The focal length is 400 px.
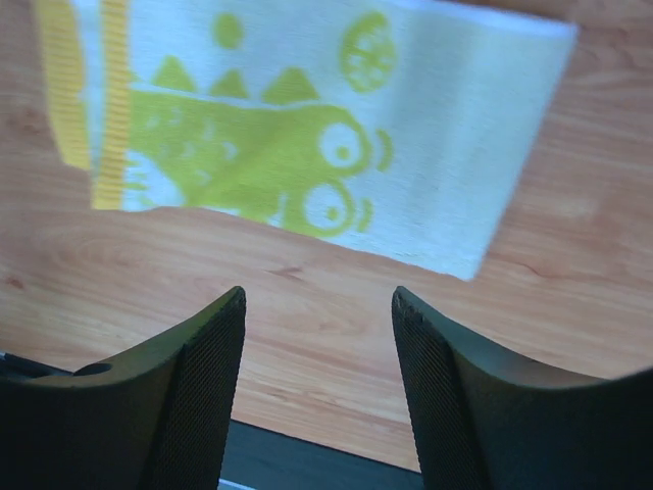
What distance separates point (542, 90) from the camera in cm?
18.3

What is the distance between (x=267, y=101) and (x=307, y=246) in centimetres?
9.5

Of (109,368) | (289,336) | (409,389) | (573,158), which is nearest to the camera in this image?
(109,368)

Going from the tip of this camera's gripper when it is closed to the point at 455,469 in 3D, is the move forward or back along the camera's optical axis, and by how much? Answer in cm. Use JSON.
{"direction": "back", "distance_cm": 6.7}

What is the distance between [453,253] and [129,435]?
0.673ft

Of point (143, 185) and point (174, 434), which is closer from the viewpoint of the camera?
point (174, 434)

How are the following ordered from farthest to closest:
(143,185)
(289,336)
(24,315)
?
1. (24,315)
2. (289,336)
3. (143,185)

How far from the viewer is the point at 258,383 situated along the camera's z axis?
353mm

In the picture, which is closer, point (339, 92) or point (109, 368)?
point (109, 368)

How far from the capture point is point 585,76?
177 millimetres

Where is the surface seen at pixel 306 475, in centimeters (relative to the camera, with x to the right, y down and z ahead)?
(-1.6, 24.6, 41.6)

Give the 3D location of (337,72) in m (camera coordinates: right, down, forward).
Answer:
(0.008, -0.084, 0.194)

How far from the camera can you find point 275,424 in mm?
382

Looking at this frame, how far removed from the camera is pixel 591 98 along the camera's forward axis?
18.1cm

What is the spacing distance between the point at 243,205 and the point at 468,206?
0.428 ft

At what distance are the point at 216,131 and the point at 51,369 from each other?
36.1cm

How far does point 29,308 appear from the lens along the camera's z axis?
36.7 centimetres

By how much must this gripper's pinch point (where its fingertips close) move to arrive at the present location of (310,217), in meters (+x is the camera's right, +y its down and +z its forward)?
(-0.006, -0.035, 0.086)

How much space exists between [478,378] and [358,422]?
1.028 feet

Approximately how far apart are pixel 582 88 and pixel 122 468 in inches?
8.63

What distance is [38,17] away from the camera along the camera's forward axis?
202mm

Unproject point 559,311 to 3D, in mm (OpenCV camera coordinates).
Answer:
(150, 43, 246)

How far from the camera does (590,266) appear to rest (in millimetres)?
226

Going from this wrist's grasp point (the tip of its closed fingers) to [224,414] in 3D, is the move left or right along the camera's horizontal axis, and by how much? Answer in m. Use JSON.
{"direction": "left", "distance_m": 0.028}

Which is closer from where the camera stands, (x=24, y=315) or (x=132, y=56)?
(x=132, y=56)

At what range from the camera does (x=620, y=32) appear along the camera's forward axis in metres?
0.166

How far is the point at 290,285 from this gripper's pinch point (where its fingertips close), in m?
0.135
